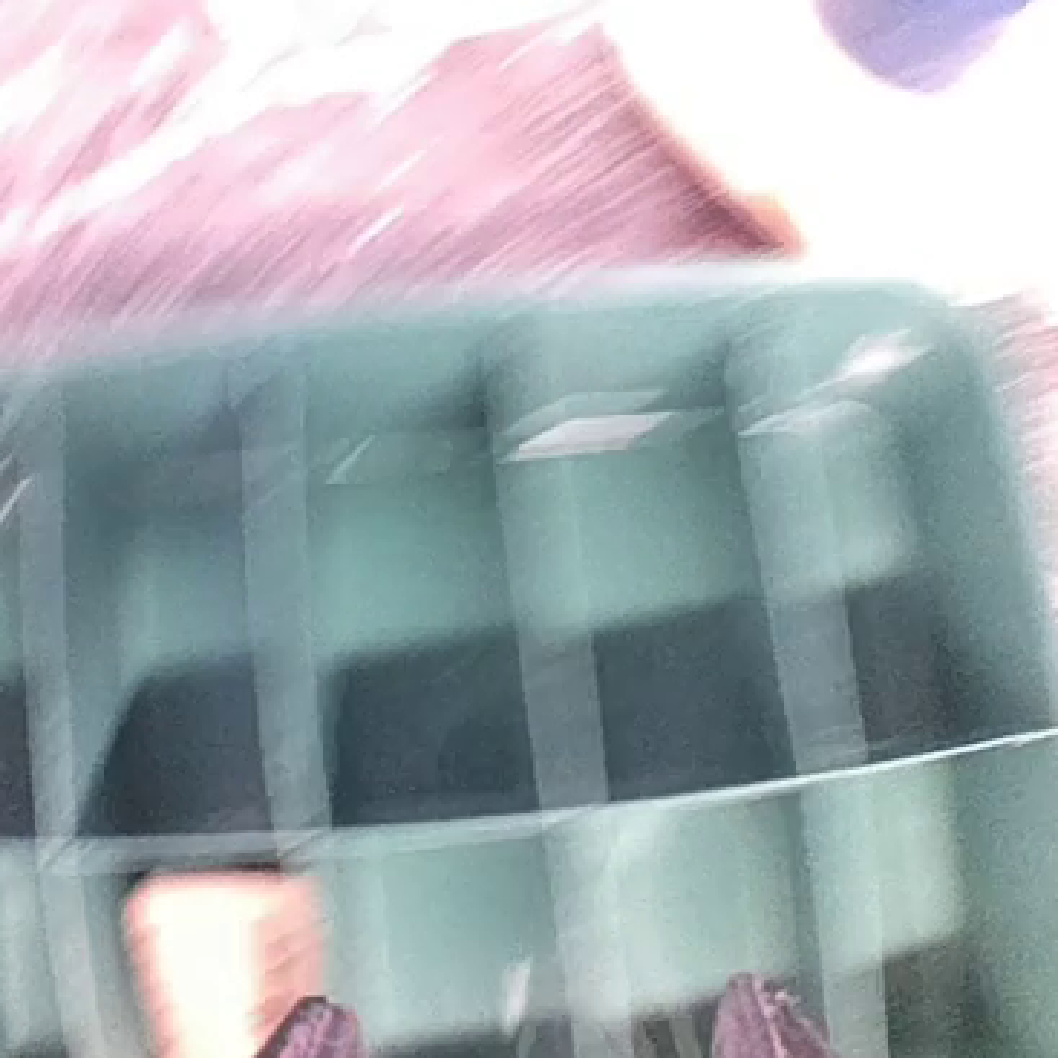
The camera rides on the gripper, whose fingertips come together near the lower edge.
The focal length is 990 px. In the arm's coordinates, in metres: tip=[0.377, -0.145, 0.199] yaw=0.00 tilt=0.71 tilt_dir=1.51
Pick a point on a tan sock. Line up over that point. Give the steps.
Tan sock: pixel (226, 947)
Where the gripper would land: (502, 881)
Error right in the picture ~ -0.070 m
Error up in the picture ~ -0.014 m
Picture right, in the arm's axes = (cos(yaw), sin(yaw)) = (cos(0.00), sin(0.00)) = (1.000, 0.000)
Picture up, in the arm's axes = (-sin(yaw), cos(yaw)) = (0.000, 1.000)
Move = error right * picture right + error up * picture up = -0.070 * (1.000, 0.000) + (-0.014) * (0.000, 1.000) = (-0.070, -0.014) m
New position = tip + move = (0.377, -0.145) + (-0.070, -0.014) = (0.307, -0.159) m
Distance to move = sqrt((-0.070)**2 + (-0.014)**2) = 0.071 m
Lined up before moving (within 0.02 m)? 0.071 >= 0.02, so no
